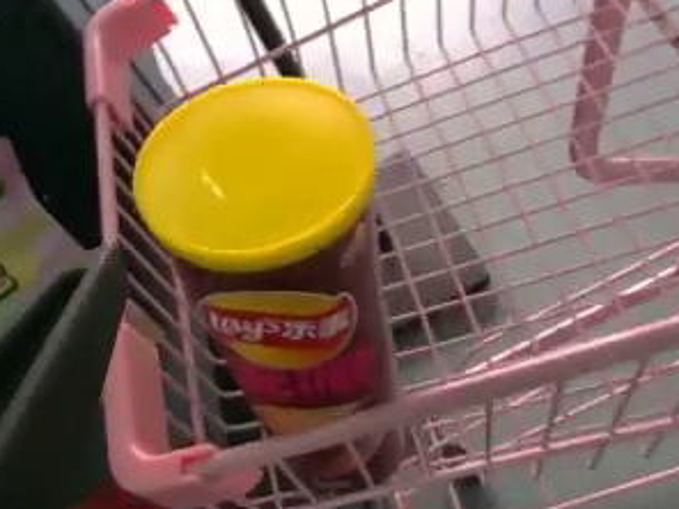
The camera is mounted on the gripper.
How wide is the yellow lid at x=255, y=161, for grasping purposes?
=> 69 mm
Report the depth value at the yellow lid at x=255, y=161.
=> 212 mm
